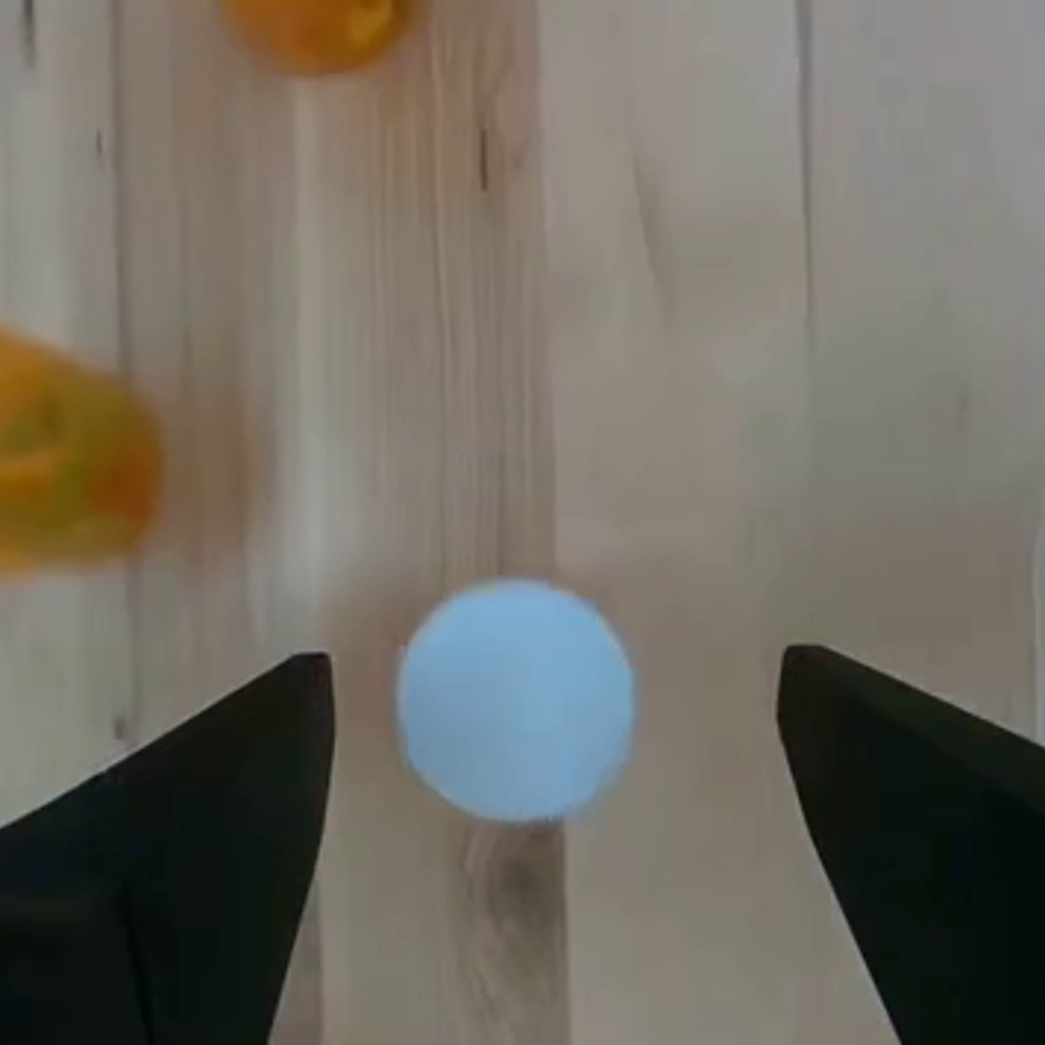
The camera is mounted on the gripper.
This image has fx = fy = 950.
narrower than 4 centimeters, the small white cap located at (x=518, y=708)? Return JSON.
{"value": true}

